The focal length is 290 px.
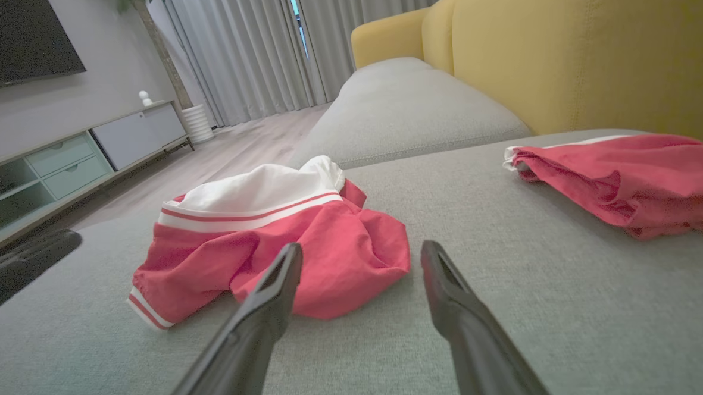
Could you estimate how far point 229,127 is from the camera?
3.94 metres

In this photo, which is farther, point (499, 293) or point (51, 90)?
point (51, 90)

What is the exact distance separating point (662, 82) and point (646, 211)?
0.47 metres

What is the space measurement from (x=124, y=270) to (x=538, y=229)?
429 millimetres

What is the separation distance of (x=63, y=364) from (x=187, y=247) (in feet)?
0.49

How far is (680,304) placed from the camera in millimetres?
154

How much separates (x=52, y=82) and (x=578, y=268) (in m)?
3.21

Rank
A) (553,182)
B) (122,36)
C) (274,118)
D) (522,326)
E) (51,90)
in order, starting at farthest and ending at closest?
(274,118)
(122,36)
(51,90)
(553,182)
(522,326)

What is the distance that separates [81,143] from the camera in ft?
6.48

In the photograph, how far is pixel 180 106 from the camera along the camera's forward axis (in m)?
3.22

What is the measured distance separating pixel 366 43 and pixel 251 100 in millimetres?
1867

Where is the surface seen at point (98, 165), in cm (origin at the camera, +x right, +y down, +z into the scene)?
(-176.8, -22.7, 206.1)

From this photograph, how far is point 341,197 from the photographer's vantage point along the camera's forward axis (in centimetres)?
25.3

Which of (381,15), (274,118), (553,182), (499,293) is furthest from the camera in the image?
(274,118)

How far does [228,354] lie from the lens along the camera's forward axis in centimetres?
6.2

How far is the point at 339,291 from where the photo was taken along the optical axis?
184 mm

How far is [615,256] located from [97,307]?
45.5 centimetres

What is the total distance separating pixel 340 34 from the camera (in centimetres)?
347.5

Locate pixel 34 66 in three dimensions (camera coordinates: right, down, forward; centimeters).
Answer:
(-216.3, -89.7, 199.9)

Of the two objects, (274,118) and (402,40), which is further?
(274,118)

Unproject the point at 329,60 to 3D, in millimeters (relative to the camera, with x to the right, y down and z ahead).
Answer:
(-258, -1592, 3605)

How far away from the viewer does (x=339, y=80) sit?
3.67m

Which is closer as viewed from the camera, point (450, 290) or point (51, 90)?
point (450, 290)
